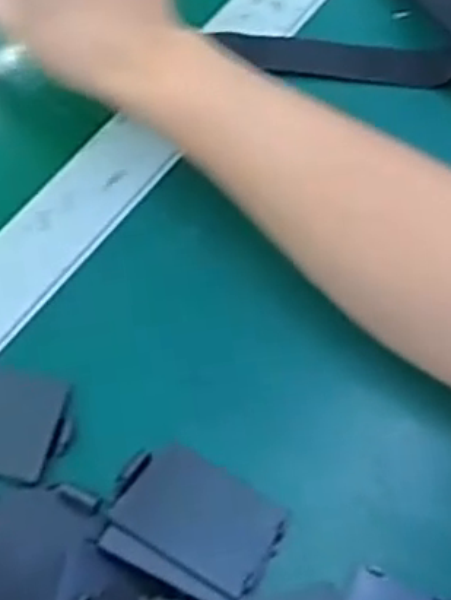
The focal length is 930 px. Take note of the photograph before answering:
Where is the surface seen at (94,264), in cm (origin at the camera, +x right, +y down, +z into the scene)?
(-6.0, -1.6, 42.7)

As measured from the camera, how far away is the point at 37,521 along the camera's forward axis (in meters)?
0.38

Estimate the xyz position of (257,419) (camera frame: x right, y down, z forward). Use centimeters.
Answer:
(1.4, 5.2, 40.8)

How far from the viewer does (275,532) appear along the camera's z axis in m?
0.38

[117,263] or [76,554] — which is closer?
[76,554]

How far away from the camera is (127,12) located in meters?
0.42

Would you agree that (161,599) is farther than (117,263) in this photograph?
No

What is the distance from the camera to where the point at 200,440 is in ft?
1.31

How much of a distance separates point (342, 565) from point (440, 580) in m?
0.04

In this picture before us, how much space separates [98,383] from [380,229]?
137 mm

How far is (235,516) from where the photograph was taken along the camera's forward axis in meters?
0.38

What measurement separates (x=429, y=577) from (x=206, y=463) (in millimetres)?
102

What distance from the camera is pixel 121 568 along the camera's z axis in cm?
35.8

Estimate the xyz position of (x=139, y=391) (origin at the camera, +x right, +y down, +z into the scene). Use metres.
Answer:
(-0.037, 0.039, 0.405)

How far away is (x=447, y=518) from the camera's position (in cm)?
38.9

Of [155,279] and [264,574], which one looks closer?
[264,574]

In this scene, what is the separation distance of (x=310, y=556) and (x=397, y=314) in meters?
0.10

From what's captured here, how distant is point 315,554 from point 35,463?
0.394 ft

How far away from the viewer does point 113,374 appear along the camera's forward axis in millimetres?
407

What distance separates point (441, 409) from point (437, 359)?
0.122ft

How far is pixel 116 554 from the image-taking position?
0.36m
